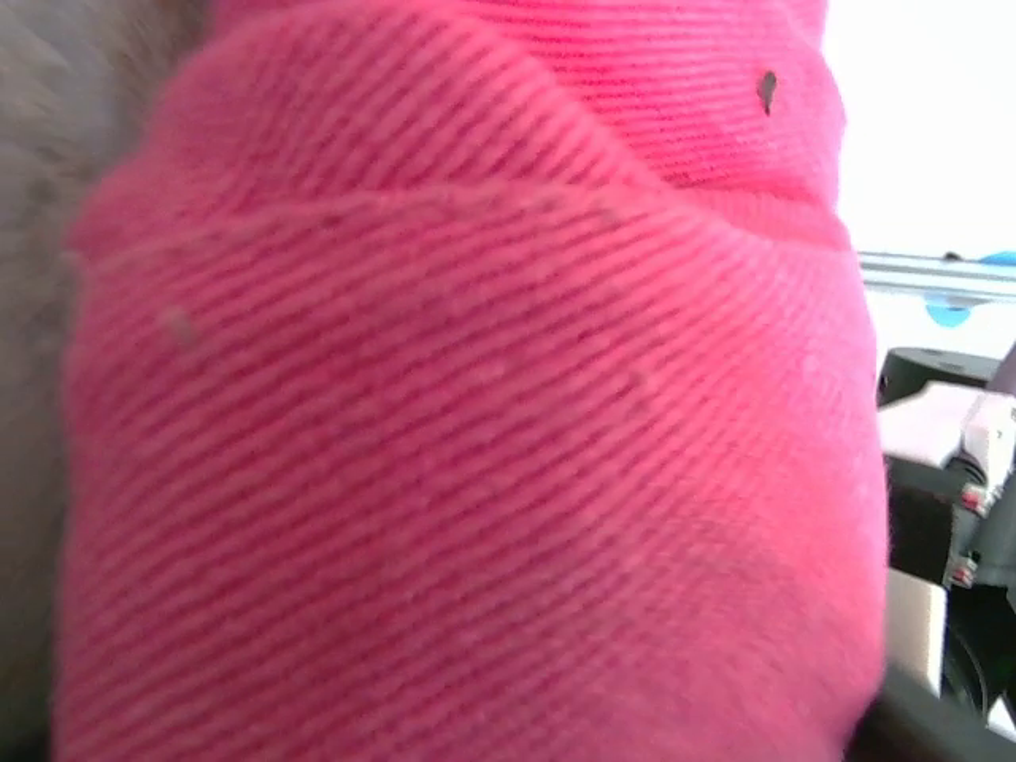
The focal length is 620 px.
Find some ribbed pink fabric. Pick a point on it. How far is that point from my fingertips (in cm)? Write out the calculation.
Where the fingertips would meet: at (516, 601), depth ≈ 9.6 cm
Ribbed pink fabric: at (477, 461), depth ≈ 5.3 cm
Forward = object depth - fingertip depth = 5.3 - 9.6 = -4.3 cm
Right of the fingertips ≈ -0.4 cm
Down from the fingertips ≈ -2.7 cm
Total distance = sqrt(forward^2 + right^2 + down^2) = sqrt((-4.3)^2 + (-0.4)^2 + (-2.7)^2) = 5.1 cm
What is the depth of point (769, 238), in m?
0.065
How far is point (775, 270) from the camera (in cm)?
6.4
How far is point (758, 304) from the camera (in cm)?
6.2
